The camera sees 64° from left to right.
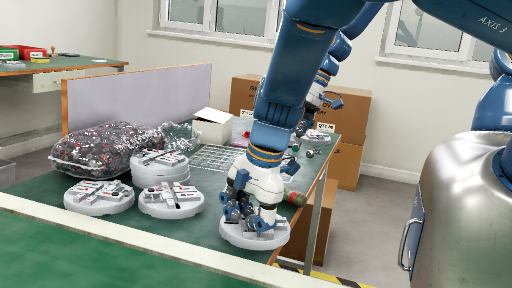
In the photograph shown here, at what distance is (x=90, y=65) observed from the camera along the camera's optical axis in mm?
2763

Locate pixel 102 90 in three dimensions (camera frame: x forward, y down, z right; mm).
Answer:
(1054, -138, -395)

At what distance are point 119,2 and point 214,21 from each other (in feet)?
3.108

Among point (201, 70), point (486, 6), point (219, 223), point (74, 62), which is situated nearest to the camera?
point (486, 6)

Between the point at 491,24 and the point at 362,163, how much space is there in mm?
3174

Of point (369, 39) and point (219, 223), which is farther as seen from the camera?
point (369, 39)

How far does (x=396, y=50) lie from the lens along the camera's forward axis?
3256 mm

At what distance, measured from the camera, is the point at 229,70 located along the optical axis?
12.027 feet

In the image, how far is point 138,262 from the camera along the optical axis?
62.2 centimetres

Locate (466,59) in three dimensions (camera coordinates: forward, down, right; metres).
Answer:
(3.119, -0.643, 1.603)

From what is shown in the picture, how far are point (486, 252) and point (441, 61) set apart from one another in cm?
297.4

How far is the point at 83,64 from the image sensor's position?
275.0 centimetres

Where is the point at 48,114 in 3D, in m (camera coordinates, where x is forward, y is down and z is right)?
(3.300, -0.238, -1.672)

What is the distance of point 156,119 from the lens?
1335mm

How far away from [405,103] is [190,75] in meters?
2.270

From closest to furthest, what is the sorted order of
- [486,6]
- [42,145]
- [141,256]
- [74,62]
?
[486,6]
[141,256]
[74,62]
[42,145]

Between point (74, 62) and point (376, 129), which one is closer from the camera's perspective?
point (74, 62)

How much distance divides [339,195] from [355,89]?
0.851m

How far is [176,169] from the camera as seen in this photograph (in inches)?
35.08

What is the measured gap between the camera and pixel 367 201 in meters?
2.921

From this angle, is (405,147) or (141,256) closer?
(141,256)

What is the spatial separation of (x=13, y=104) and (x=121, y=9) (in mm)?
1413

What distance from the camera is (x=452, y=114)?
317.9 cm
